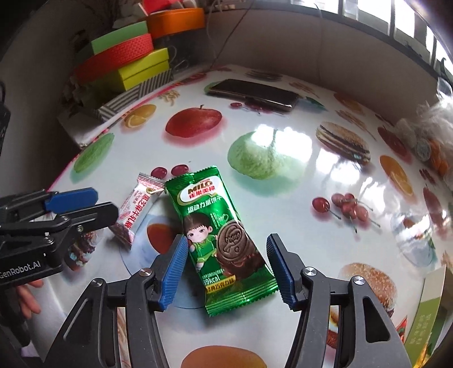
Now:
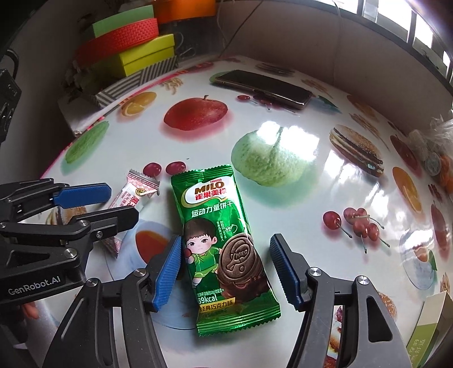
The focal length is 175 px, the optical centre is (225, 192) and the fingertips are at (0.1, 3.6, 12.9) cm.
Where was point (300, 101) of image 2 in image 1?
[287, 103]
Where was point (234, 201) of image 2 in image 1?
[222, 195]
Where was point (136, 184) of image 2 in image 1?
[146, 184]
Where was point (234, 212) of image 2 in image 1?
[224, 204]
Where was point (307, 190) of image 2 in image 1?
[296, 181]
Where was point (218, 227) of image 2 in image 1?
[212, 218]
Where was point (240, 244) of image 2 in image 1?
[232, 229]
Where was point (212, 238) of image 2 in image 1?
[208, 228]
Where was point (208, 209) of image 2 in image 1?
[201, 205]
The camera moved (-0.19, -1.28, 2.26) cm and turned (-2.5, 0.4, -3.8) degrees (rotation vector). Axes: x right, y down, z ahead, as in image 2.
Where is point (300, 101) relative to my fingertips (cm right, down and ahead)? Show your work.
Same point in image 1: (287, 103)
Lens distortion: too large to triangulate
Depth ~ 21.4 cm
Right of the camera ~ 10.9 cm
Down from the camera ~ -13.4 cm
From the fingertips = (right, down, depth) - fingertips = (10.9, -13.4, 21.4) - (0.1, 3.6, 12.9) = (10.8, -17.0, 8.5) cm
Between the fingers? no
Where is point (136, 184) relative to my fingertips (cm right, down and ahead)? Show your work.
Same point in image 1: (146, 184)
Lens distortion: small
Without the rotation = (146, 184) rotated by (2.5, -0.4, 3.8) degrees = (145, 171)
Shift in y = 171 - 184 = -13 px
Pixels from centre = 171 - 192 = -21 px
Depth = (focal length * move down - pixels from centre * move ahead) / shift = (175 * (-1.28) - (-21) * 2.26) / (-13) = (-224 - (-47.46)) / (-13) = -176.54 / (-13) = 13.6 cm
Right of the camera ~ -7.7 cm
Down from the camera ~ -0.7 cm
From the fingertips = (right, down, depth) - fingertips = (-7.7, -0.7, 13.6) - (0.1, 3.6, 12.9) = (-7.8, -4.3, 0.7) cm
Between the fingers? no
